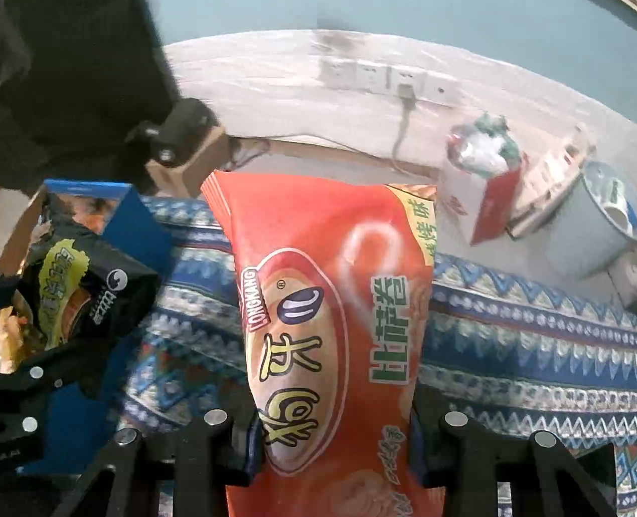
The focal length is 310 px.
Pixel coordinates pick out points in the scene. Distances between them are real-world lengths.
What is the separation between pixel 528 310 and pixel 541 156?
1.896 ft

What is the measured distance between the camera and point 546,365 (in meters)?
0.24

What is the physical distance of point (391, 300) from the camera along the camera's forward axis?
0.09 m

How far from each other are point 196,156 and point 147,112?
0.24 metres

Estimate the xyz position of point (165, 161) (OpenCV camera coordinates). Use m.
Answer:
(-0.450, -0.292, 0.801)

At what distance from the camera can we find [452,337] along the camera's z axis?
0.880ft

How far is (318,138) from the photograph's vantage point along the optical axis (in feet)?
2.92

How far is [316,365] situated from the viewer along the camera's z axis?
83 mm

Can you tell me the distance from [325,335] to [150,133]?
92.8 centimetres

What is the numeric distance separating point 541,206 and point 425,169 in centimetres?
35.4

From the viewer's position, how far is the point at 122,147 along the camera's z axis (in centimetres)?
75.3

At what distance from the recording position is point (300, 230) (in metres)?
0.10

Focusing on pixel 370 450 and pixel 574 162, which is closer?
pixel 370 450

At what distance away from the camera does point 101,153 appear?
697mm

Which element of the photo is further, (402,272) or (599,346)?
(599,346)

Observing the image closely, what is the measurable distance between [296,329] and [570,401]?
0.33 metres

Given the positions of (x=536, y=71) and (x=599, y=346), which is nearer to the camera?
(x=599, y=346)

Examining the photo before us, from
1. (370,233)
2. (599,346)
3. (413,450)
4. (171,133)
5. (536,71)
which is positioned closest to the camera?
(413,450)

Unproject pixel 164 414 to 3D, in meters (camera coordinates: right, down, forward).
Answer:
(-0.148, 0.142, 0.239)

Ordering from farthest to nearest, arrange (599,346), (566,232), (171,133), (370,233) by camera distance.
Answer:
1. (171,133)
2. (566,232)
3. (599,346)
4. (370,233)

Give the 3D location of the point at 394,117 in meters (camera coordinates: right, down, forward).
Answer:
(0.195, -0.376, 0.744)

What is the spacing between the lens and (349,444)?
3.11 inches

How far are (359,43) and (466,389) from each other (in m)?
0.72
